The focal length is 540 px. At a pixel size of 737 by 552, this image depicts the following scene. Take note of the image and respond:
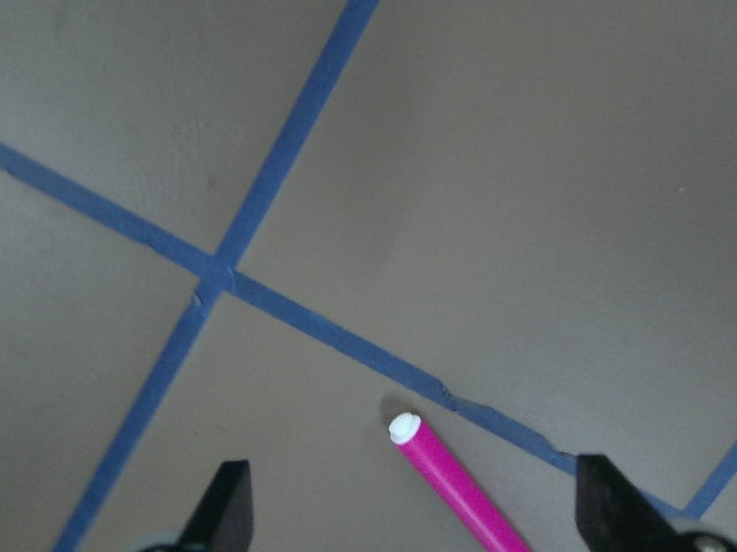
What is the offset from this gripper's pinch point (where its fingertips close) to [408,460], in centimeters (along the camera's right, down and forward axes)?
(0.5, 2.3, 7.4)

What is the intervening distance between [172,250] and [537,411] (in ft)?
0.542

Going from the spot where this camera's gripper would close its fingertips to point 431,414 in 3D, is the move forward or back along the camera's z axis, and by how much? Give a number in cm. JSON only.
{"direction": "forward", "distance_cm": 6.9}

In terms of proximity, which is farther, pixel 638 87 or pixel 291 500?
pixel 291 500

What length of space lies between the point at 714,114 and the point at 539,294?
0.313 ft

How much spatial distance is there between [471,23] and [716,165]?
0.363ft

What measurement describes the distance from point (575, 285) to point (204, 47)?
17.0cm

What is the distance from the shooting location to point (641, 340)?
0.224 m

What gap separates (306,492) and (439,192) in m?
0.142

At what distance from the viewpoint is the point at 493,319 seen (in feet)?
0.722

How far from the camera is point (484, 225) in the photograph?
8.34 inches

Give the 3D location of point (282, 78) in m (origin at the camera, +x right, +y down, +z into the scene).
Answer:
(-0.033, -0.073, 0.198)

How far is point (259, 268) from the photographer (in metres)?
0.213

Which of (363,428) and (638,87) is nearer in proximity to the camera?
(638,87)

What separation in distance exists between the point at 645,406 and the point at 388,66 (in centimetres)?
17.7

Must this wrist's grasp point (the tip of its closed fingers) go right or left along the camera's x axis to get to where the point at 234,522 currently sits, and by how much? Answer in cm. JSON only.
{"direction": "left", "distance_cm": 4.4}

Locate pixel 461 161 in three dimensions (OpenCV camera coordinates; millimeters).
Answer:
(35, -44, 206)

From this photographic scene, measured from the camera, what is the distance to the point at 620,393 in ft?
0.750

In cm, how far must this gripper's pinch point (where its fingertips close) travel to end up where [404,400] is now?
6.7

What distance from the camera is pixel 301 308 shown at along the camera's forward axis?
0.712 feet

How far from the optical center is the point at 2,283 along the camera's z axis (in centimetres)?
21.2

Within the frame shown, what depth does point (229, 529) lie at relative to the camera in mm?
123

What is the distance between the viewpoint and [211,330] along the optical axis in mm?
218

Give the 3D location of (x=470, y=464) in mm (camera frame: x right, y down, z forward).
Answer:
(44, 82, 234)

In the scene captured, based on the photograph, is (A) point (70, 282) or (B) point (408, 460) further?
(B) point (408, 460)
